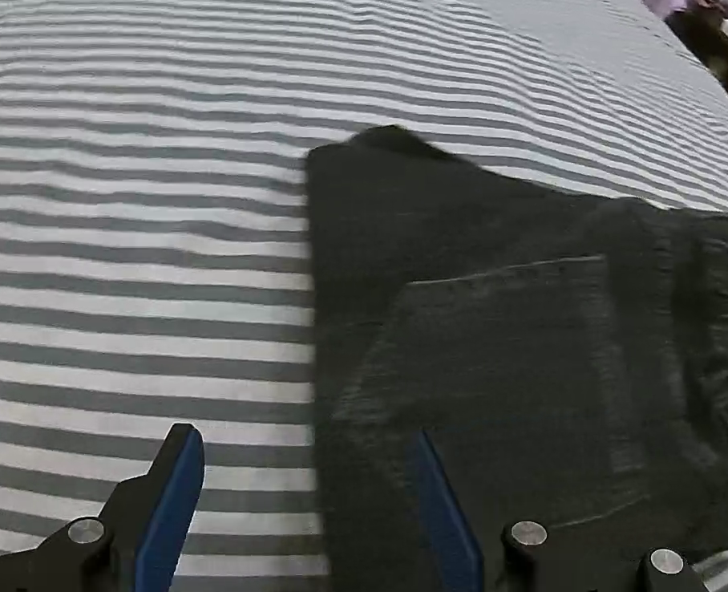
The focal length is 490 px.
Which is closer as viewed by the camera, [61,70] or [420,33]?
[61,70]

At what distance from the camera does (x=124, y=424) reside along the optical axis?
158mm

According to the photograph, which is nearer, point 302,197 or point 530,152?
point 302,197

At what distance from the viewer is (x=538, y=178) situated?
0.30m

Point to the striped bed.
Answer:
(22, 246)

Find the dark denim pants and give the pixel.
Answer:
[527, 366]

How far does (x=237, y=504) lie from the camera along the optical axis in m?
0.16

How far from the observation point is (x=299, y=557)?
157 millimetres

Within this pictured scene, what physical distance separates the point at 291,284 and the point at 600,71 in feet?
1.52

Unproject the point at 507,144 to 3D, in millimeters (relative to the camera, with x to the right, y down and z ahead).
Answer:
(99, -101, 314)

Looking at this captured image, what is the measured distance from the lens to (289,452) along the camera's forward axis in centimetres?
17.3

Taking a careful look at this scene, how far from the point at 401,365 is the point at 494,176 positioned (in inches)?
4.99

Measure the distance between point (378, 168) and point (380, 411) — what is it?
0.408 ft

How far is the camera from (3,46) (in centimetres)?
25.6

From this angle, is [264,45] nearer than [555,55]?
Yes

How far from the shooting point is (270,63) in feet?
0.98

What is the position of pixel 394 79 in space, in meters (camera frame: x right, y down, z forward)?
(0.025, -0.151, 0.324)

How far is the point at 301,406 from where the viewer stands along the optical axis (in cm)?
18.4

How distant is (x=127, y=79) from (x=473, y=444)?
0.910 ft
